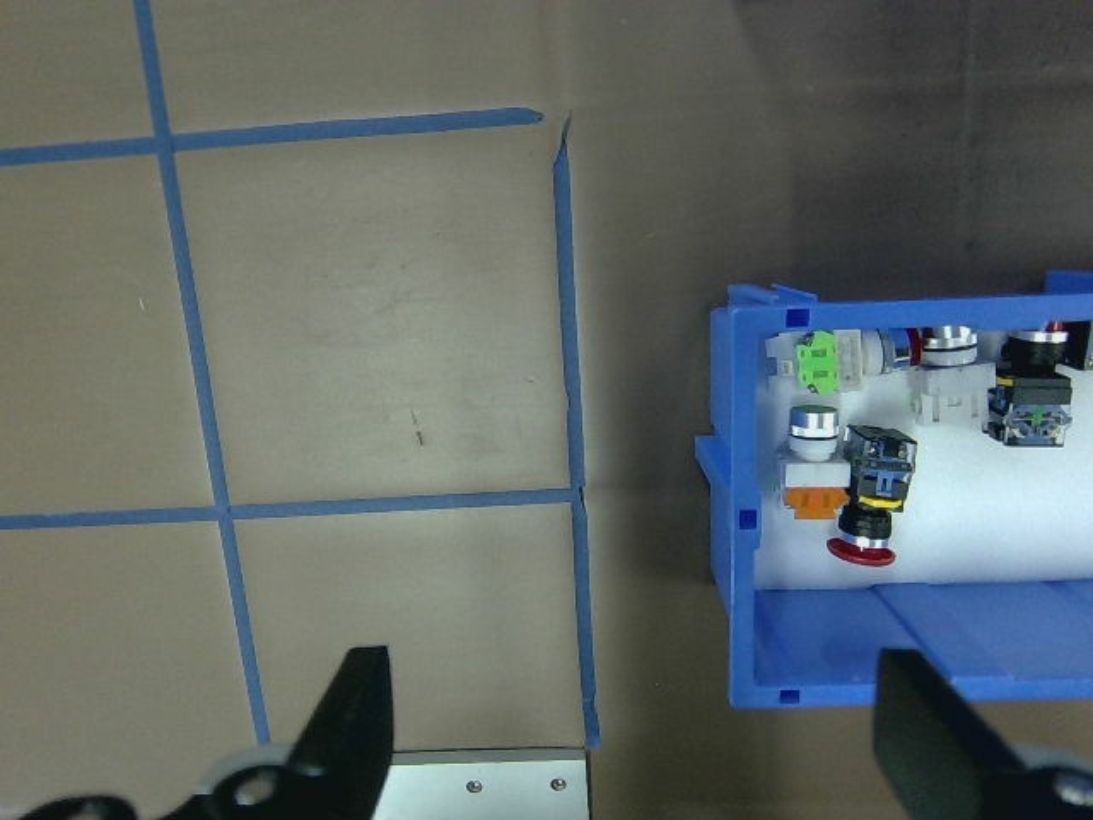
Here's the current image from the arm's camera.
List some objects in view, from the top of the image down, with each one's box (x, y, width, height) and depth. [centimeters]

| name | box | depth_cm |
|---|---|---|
| blue plastic bin | [697, 272, 396, 435] | 43.9 |
| green connector block | [796, 331, 43, 64] | 43.5 |
| silver metal plate | [374, 748, 215, 72] | 56.9 |

